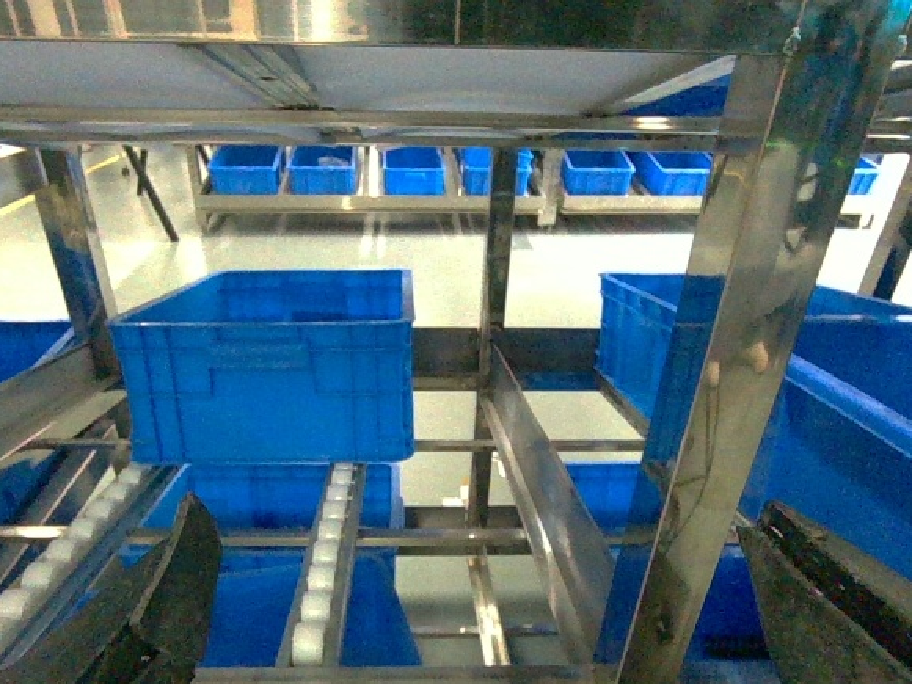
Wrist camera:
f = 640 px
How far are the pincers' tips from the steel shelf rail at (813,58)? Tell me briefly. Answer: 21.6 centimetres.
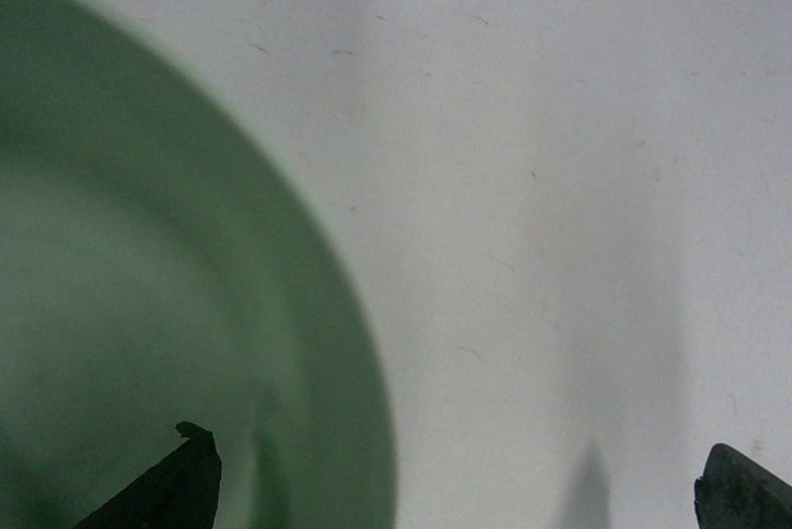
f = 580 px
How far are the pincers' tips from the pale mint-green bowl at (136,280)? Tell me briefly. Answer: 6.2 centimetres.
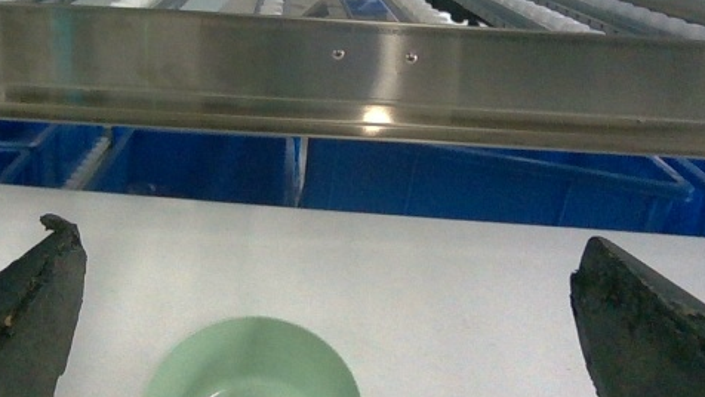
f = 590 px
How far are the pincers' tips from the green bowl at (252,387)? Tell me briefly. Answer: 32.0 centimetres.
